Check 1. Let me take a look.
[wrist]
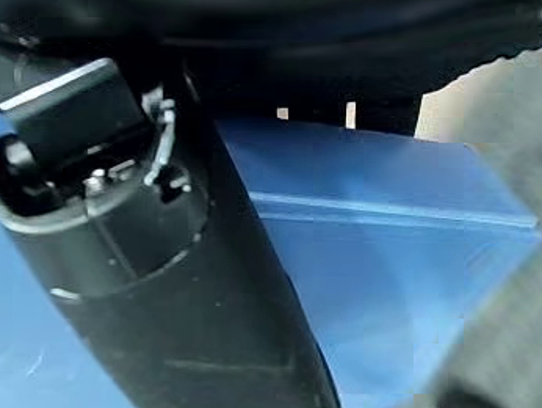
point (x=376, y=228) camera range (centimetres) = 10.2
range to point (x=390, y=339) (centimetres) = 13.6
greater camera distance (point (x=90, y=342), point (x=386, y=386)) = point (x=386, y=386)
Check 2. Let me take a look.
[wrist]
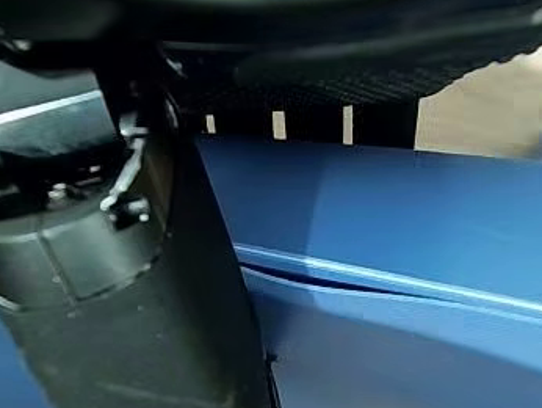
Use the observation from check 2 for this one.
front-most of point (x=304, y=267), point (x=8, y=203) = point (x=8, y=203)
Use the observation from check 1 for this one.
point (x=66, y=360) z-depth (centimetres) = 12.0
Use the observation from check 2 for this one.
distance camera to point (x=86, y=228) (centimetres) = 5.8
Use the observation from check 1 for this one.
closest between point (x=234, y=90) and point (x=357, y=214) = point (x=234, y=90)
